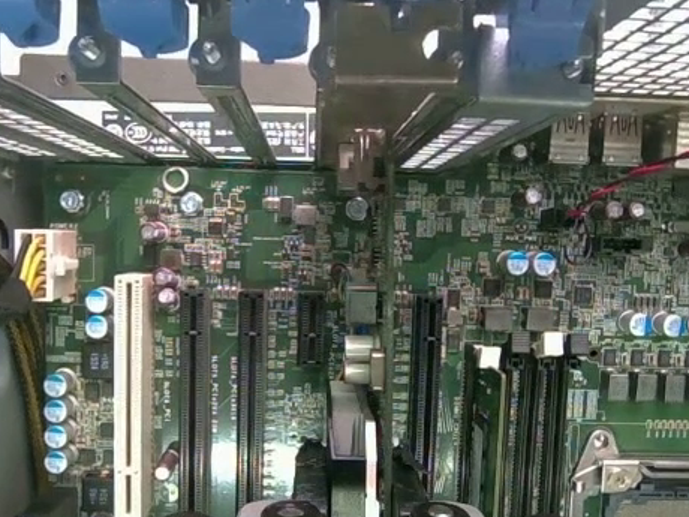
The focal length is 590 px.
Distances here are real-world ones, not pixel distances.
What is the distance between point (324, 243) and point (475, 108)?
4.27 inches

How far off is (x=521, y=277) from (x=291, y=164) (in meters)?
0.09

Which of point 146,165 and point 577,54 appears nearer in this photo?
point 577,54

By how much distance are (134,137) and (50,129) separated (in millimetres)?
22

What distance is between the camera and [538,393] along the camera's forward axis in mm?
213

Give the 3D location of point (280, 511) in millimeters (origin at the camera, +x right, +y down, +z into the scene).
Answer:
(-12, 46, 105)

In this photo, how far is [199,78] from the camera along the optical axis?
0.10 meters

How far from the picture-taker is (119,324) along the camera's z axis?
0.20 metres

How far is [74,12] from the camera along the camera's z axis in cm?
9.5

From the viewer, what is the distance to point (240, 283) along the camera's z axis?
208mm

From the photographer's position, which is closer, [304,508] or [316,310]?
[304,508]

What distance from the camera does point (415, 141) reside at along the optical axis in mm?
146

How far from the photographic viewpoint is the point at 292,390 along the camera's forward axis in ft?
0.69

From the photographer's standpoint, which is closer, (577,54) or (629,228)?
(577,54)

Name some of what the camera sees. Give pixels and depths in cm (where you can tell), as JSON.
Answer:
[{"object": "CPU socket", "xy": [665, 493], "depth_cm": 21.7}, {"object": "gpu", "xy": [357, 351]}]

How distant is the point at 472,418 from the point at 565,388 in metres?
0.04

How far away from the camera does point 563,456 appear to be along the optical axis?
215mm

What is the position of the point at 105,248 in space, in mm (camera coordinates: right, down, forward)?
(-84, -4, 205)
